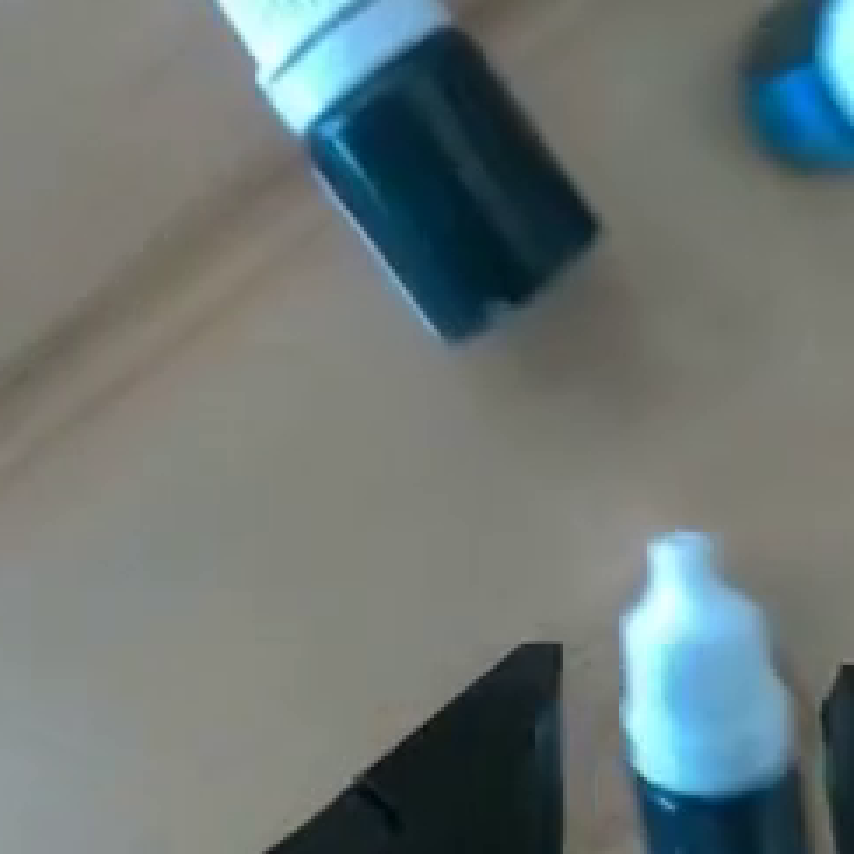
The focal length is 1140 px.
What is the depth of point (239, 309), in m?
0.10
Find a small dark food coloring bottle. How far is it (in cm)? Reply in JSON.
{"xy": [705, 694], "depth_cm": 10.4}
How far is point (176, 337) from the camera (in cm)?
9.6
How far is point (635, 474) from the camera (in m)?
0.11
